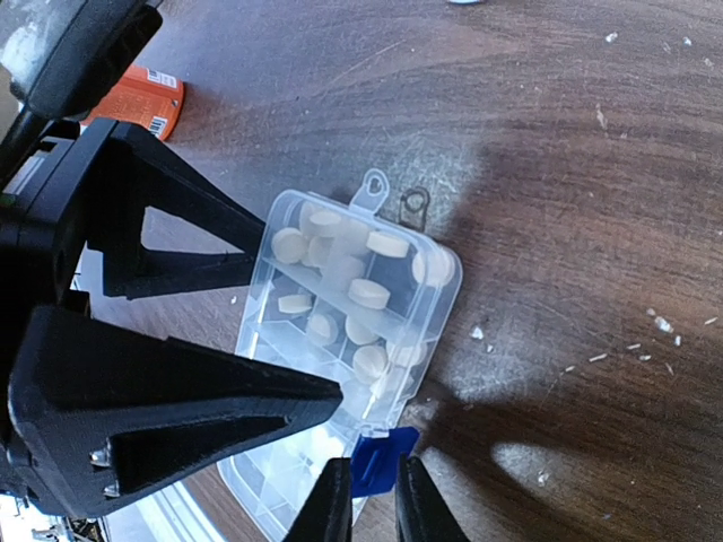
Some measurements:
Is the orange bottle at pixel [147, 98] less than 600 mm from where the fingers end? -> yes
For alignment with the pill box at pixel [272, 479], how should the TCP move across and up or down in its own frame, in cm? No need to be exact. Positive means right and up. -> [-4, -4]
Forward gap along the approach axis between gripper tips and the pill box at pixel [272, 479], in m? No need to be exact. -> 0.02
